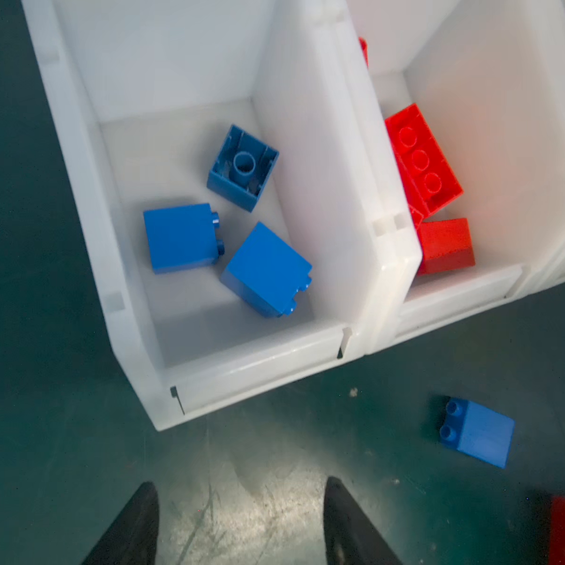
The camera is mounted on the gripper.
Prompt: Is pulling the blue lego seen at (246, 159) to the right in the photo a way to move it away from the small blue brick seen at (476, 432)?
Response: No.

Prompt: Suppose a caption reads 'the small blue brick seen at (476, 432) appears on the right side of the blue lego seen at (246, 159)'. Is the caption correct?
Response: Yes.

